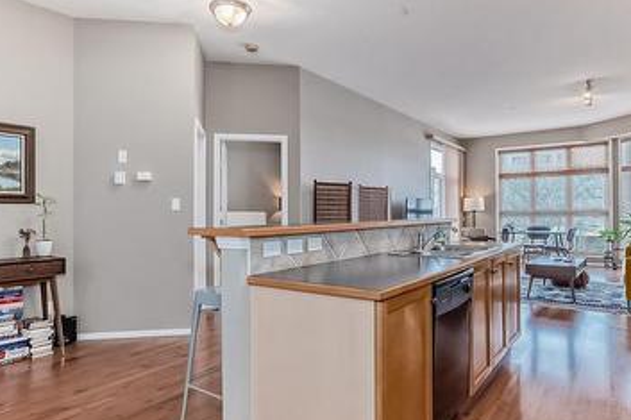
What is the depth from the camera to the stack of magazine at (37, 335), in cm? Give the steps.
Edges: (38, 317), (38, 357)
Real size across the view ≈ 31.4 cm
Size in pixels = 357 - 317 = 40 px
Focal length ≈ 430 px
Distance = focal length × real size / size in pixels = 430 × 31.4 / 40 = 337.6 cm
